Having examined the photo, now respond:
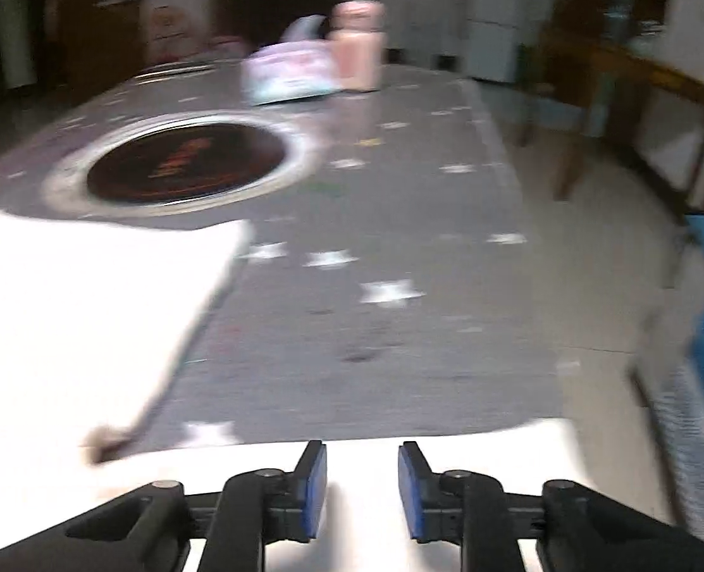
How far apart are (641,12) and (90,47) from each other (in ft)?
13.543

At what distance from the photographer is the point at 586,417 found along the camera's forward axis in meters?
1.056

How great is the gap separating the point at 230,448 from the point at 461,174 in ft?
1.220

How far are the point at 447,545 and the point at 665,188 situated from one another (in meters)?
2.772

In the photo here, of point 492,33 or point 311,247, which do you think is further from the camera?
point 492,33

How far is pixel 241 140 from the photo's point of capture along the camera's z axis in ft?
1.746

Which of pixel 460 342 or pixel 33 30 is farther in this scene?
pixel 33 30

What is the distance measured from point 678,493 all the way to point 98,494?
105.1cm

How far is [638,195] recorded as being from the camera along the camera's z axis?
2.301 metres

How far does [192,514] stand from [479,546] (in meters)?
0.058

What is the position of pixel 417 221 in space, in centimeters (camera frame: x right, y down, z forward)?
(5.3, -5.4, 38.2)

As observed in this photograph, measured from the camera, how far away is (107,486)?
17.5 cm

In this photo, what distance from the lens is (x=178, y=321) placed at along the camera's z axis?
25.8 cm

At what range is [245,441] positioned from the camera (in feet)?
0.680

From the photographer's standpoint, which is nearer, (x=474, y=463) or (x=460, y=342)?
(x=474, y=463)

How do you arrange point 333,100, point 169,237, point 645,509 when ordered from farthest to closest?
1. point 645,509
2. point 333,100
3. point 169,237

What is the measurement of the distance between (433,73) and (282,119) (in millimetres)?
484

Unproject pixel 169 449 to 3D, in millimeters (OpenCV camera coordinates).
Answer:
(-86, 75, 199)

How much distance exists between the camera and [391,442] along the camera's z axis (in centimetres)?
21.0

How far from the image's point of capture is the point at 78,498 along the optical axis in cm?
16.7

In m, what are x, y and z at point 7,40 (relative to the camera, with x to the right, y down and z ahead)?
(-3.440, -2.604, 3.307)

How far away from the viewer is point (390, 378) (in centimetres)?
24.4

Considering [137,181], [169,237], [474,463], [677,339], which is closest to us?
[474,463]
